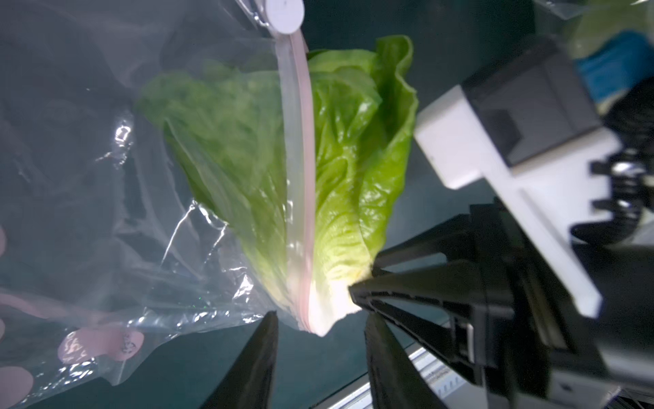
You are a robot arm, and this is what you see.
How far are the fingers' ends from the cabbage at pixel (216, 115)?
92 millimetres
